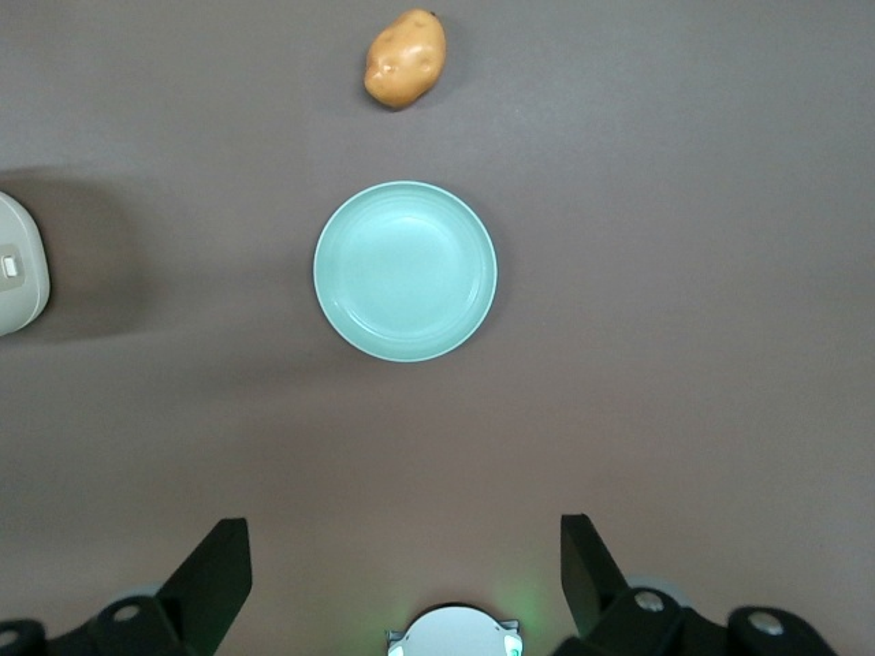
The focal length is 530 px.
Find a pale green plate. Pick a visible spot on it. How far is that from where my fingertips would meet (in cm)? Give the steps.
Where the fingertips would meet: at (410, 510), depth ≈ 15.5 cm
Pale green plate: at (406, 271), depth ≈ 58.3 cm
Forward = object depth − fingertip depth = 58.3 − 15.5 = 42.8 cm
Right of the fingertips ≈ -3.1 cm
Down from the fingertips ≈ -11.7 cm
Straight-line distance = √(forward² + right² + down²) = √(42.8² + (-3.1)² + (-11.7)²) = 44.5 cm
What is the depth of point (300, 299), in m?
0.598
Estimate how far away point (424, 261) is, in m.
0.580
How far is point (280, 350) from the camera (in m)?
0.614
